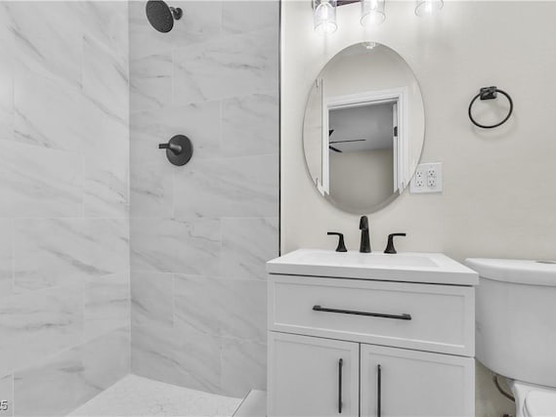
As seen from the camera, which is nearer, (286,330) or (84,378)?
(286,330)

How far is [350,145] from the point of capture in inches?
56.2

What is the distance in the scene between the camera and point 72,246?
55.5 inches

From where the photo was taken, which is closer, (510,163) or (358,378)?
(358,378)

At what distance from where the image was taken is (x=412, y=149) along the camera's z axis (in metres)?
1.35

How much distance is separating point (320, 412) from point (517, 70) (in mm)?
1424

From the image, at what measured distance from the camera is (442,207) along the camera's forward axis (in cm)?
132

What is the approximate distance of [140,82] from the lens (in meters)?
1.72

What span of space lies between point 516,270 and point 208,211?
125cm

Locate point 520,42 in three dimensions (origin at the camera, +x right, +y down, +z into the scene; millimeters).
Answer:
(918, -631, 1243)

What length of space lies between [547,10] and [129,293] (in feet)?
7.38

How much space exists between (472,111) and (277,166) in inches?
32.2

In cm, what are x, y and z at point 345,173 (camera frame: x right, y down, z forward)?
(30, -16, 143)

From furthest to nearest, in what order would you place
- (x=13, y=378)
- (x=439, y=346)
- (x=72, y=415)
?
(x=72, y=415) > (x=13, y=378) > (x=439, y=346)

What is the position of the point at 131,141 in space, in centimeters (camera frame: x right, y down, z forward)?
(-82, -38, 173)

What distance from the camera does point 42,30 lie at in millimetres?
1291

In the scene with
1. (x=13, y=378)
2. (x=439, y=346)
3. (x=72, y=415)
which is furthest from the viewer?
(x=72, y=415)

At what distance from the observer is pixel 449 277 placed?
0.91 m

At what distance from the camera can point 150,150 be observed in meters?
1.69

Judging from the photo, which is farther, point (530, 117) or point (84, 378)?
point (84, 378)

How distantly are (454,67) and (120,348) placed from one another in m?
2.07

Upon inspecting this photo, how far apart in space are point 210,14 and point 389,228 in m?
1.36

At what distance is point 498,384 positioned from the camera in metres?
1.24
